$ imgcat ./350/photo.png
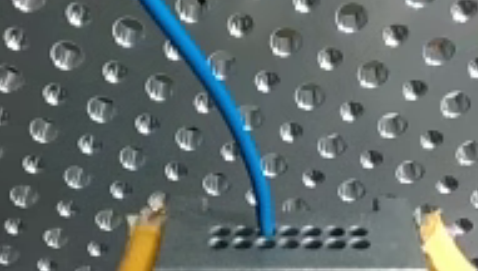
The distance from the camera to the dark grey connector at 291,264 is 11 centimeters.
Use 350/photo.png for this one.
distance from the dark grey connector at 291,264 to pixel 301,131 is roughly 13 centimeters
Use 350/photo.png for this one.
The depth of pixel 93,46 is 22 centimeters.
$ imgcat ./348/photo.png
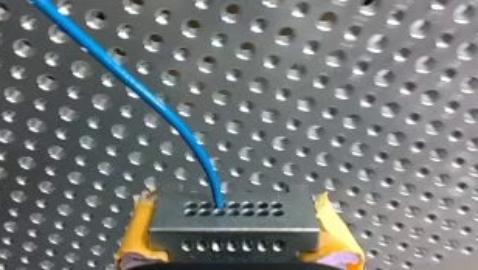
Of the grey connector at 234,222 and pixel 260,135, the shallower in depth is the grey connector at 234,222.
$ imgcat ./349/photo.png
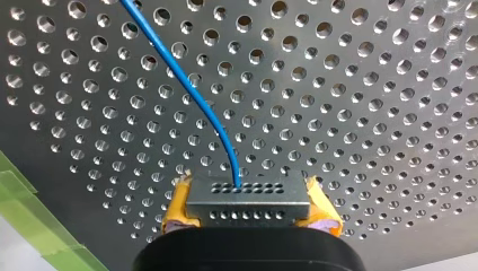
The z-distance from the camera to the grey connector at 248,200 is 11 centimeters.
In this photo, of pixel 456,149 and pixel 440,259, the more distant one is pixel 440,259.
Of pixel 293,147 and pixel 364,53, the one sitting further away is pixel 293,147.
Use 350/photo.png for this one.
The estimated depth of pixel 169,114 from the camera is 23 centimeters.
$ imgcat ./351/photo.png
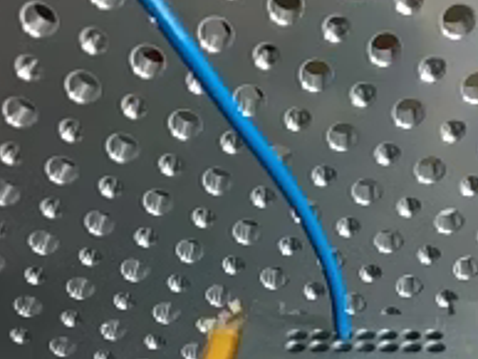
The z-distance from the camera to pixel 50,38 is 21 centimeters.
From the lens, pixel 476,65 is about 20 centimeters away.
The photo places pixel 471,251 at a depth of 23 centimeters.
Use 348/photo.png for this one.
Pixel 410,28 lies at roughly 23 centimeters from the camera.
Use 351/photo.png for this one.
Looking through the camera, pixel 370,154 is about 22 centimeters away.
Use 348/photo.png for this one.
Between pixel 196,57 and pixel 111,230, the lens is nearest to pixel 196,57.
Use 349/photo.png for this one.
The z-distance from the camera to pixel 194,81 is 21 centimeters.
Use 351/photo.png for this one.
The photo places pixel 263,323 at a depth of 12 centimeters.
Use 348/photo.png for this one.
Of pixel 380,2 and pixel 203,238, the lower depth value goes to pixel 203,238.
